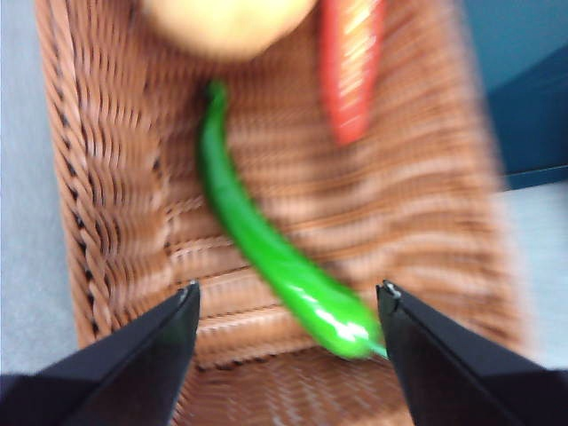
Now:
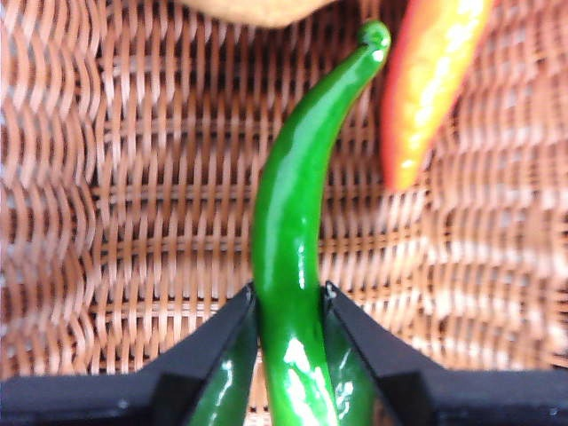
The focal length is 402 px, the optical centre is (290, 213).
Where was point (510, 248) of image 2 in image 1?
[438, 195]
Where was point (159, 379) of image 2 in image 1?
on the gripper
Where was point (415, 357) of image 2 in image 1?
on the gripper
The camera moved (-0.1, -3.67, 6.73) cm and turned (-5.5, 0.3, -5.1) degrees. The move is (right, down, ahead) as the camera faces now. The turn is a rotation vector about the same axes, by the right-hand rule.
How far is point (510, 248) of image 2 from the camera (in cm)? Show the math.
In image 1: (438, 195)
Lens distortion: small
Corrected for the turn = (438, 195) rotated by (5.5, -0.3, 5.1) degrees = (439, 169)
Shift in y = 169 - 248 = -79 px
Pixels from centre = 169 - 213 = -44 px
Depth = (focal length * move down - pixels from centre * move ahead) / shift = (402 * (-3.67) - (-44) * 6.73) / (-79) = (-1475.34 - (-296.12)) / (-79) = -1179.22 / (-79) = 14.9 cm
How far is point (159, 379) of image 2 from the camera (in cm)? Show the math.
In image 1: it moves with the camera, so can't triangulate
Depth ~ 7.9 cm
